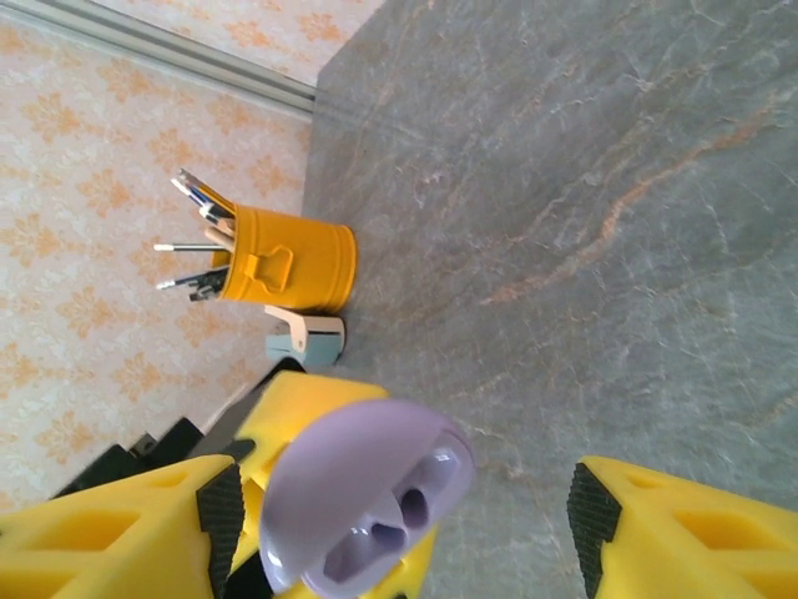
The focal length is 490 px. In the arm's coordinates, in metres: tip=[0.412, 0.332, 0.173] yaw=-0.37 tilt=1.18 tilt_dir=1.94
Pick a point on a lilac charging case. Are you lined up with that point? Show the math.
Lilac charging case: pixel (369, 477)
Where the gripper would land if lowered straight down: (405, 478)
Error right in the image ≈ -0.004 m
Error up in the image ≈ 0.001 m
Image right, in the arm's axes = (cos(yaw), sin(yaw)) = (cos(-0.37), sin(-0.37)) = (0.932, -0.362)
Image up, in the arm's axes = (-sin(yaw), cos(yaw)) = (0.362, 0.932)
Move = error right × image right + error up × image up = -0.004 × (0.932, -0.362) + 0.001 × (0.362, 0.932) = (-0.003, 0.002) m
New position = tip + move = (0.412, 0.332) + (-0.003, 0.002) = (0.409, 0.334) m
Distance to move = √((-0.003)² + 0.002²) = 0.004 m
Lined up (within 0.02 m)? 0.004 < 0.02, so yes
